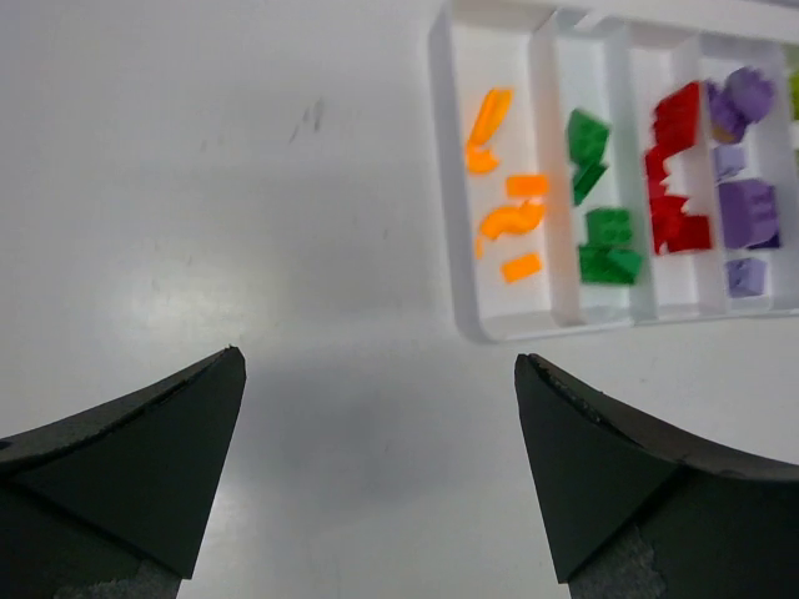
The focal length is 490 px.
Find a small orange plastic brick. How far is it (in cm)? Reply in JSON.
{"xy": [528, 265], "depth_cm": 40.1}
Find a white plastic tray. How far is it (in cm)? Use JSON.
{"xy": [564, 59], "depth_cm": 43.4}
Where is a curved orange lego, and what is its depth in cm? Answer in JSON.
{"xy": [508, 219], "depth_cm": 39.5}
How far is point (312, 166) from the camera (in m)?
0.362
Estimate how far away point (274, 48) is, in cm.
36.0
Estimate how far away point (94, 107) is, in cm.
32.1
